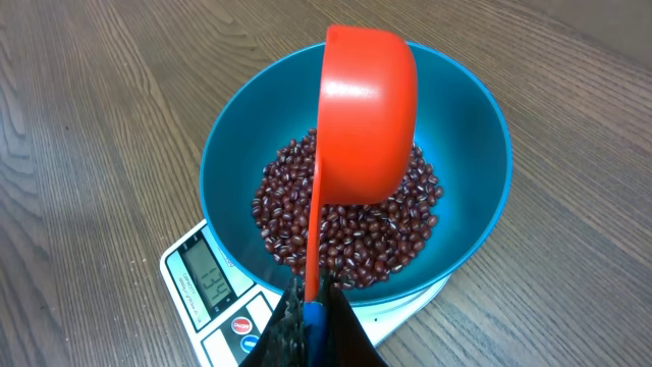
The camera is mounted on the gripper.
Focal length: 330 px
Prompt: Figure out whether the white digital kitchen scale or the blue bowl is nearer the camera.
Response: the blue bowl

